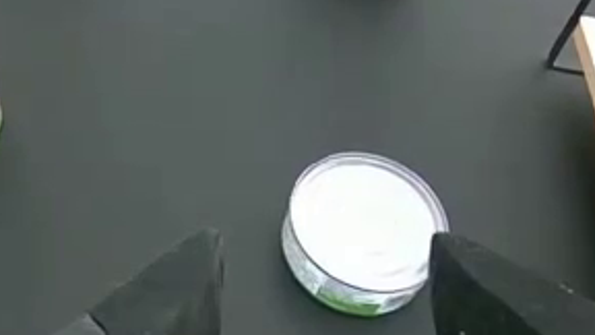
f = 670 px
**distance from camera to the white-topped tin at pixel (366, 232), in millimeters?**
353 millimeters

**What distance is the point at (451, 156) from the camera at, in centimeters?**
44.0 centimeters

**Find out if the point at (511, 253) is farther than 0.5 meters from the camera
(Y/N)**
N

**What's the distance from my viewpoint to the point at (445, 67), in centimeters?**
49.1 centimeters

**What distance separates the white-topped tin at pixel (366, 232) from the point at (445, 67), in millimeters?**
189 millimeters

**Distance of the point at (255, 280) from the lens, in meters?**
0.358 meters

